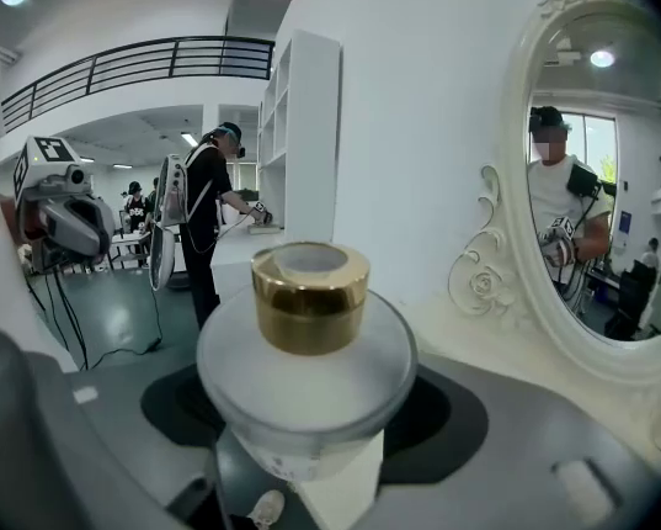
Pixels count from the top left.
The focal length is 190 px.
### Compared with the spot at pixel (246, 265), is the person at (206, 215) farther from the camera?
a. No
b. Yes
b

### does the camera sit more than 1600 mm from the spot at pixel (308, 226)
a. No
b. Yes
a

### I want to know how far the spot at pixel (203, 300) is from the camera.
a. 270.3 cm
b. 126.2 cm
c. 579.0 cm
b

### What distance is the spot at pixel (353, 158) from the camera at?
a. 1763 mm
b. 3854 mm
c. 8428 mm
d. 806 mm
d

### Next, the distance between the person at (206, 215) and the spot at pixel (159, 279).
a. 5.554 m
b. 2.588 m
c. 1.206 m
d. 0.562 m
d

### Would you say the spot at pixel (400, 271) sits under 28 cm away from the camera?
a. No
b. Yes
a

